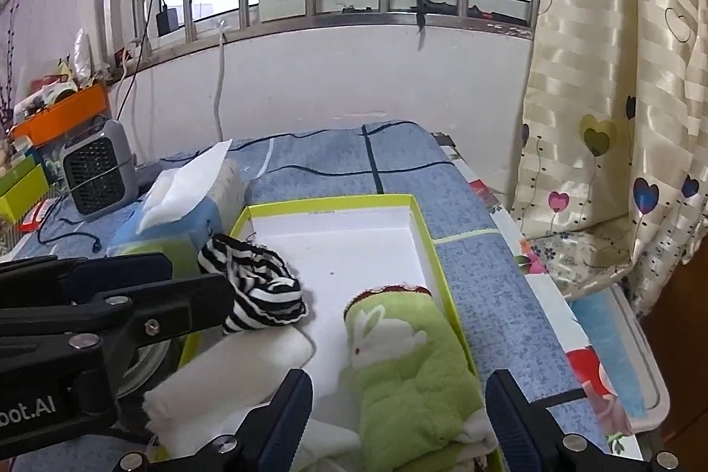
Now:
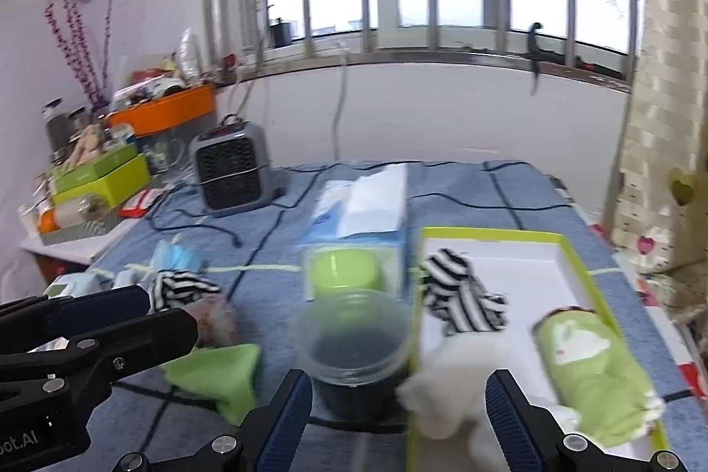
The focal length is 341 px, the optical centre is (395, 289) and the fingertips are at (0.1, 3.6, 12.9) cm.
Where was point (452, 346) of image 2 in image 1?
[214, 350]
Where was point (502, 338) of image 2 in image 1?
[287, 335]
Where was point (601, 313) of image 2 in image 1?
[438, 292]
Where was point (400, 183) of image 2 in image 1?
[220, 163]
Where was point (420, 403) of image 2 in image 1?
[157, 419]
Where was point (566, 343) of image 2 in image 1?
[367, 338]
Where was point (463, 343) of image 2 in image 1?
[222, 346]
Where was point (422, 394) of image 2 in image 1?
[154, 410]
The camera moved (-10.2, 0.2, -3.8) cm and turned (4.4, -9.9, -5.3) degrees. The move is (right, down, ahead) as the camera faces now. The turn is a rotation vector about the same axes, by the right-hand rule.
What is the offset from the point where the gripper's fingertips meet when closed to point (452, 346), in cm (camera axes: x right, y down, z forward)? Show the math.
Same point in image 1: (214, 350)
Lens distortion: too large to triangulate
Depth ≈ 20.3 cm
Right of the camera = (x - centre x) · depth / focal length = (452 - 395) · 20.3 / 341 = 3.4 cm
Down from the camera = (y - centre y) · depth / focal length = (346 - 289) · 20.3 / 341 = 3.4 cm
Offset = (right, down, depth) - fingertips = (3.4, 3.4, 20.3) - (0.1, 3.6, 12.9) = (3.3, -0.2, 7.4) cm
Between the fingers? no
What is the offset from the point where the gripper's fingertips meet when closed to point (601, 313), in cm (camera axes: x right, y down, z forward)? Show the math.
Same point in image 1: (438, 292)
Lens distortion: too large to triangulate
Depth ≈ 23.6 cm
Right of the camera ≈ 16.4 cm
Down from the camera ≈ 1.9 cm
Offset = (right, down, depth) - fingertips = (16.4, 1.9, 23.6) - (0.1, 3.6, 12.9) = (16.3, -1.7, 10.7) cm
Between the fingers? no
